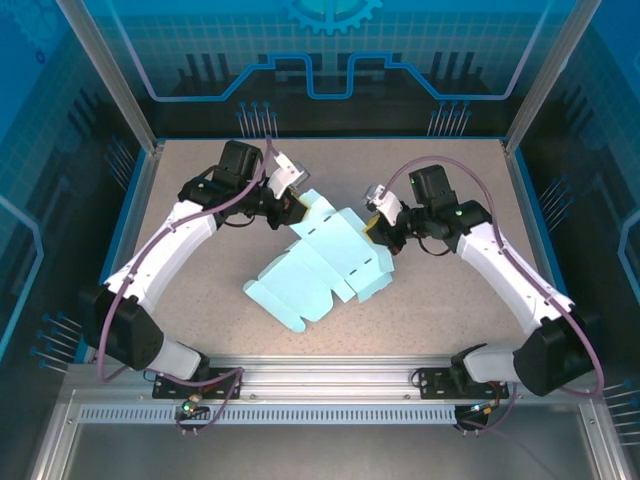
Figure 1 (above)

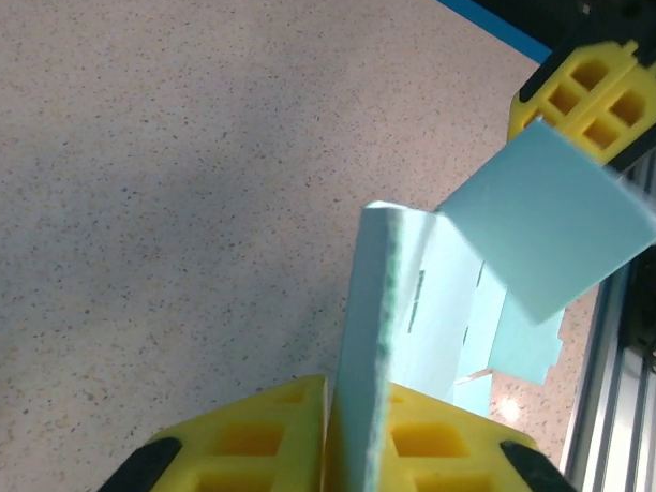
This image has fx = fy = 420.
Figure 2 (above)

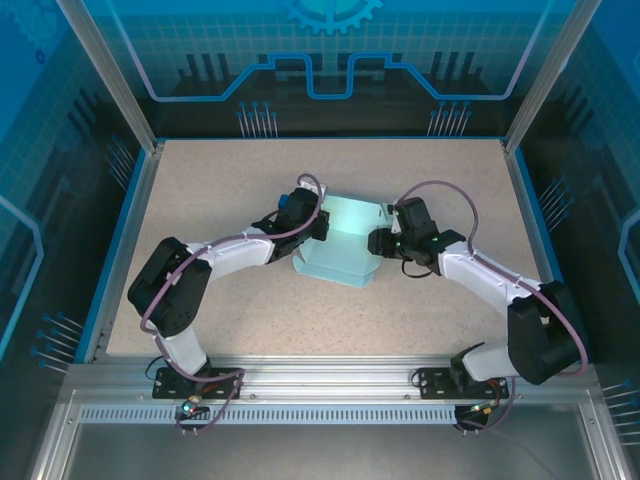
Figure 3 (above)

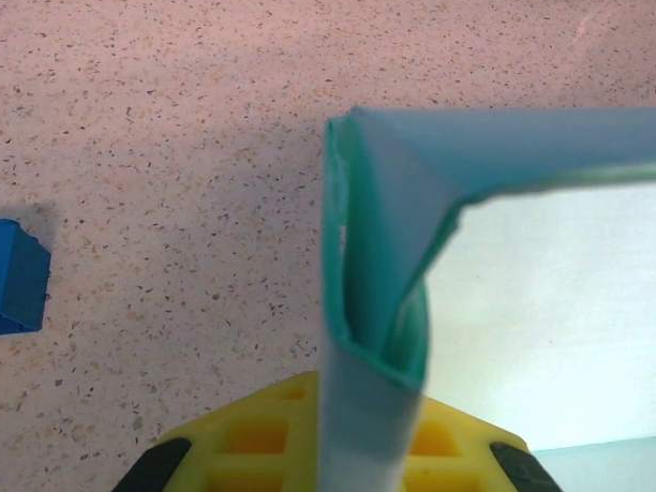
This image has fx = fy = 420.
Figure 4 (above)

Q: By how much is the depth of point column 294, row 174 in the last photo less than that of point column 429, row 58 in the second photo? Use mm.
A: 301
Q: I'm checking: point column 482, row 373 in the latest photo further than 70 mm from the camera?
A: Yes.
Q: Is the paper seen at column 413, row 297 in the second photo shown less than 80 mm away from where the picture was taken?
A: No.
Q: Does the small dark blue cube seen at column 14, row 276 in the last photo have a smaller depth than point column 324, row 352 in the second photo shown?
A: Yes.
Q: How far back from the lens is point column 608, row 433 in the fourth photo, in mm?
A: 118
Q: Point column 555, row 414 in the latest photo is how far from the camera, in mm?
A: 112
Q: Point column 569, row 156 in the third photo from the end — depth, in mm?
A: 107
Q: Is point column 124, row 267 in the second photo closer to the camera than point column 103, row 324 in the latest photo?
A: No.
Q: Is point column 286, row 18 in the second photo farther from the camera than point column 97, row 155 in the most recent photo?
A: Yes.
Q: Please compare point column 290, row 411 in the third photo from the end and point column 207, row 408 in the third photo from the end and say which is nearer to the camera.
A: point column 290, row 411 in the third photo from the end
